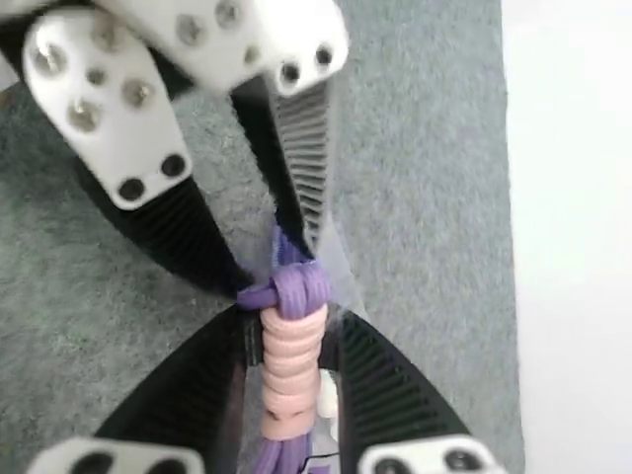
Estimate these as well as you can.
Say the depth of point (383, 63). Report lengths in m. 0.418 metres.
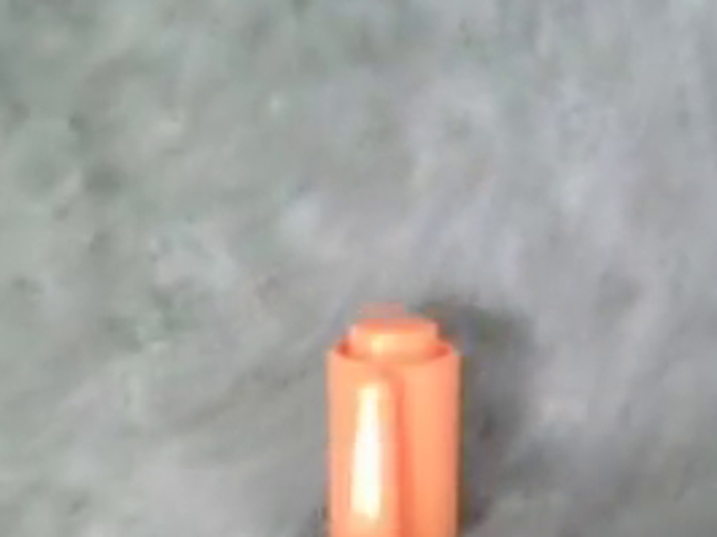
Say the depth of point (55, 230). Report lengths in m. 0.121 metres.
